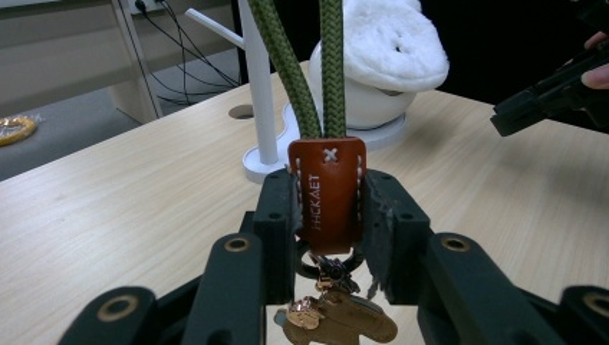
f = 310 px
* **the spot at pixel (530, 117) camera range:** 28.6 centimeters.
* **true distance the spot at pixel (343, 187) to the spot at pixel (591, 91):** 26.8 centimeters.
* **the spot at pixel (33, 230) z-depth:** 28.4 centimeters.
* **est. distance the spot at pixel (33, 230) to the spot at pixel (530, 117):** 47.0 centimeters.
* **relative depth the spot at pixel (86, 128) wrt the spot at pixel (468, 279):** 169.9 centimeters.
* **camera depth of the spot at pixel (61, 219):** 29.5 centimeters.
* **depth of the spot at pixel (591, 91):** 24.4 centimeters.
* **estimated 3D distance, the spot at pixel (61, 219) to the spot at pixel (86, 128):** 179.7 centimeters.
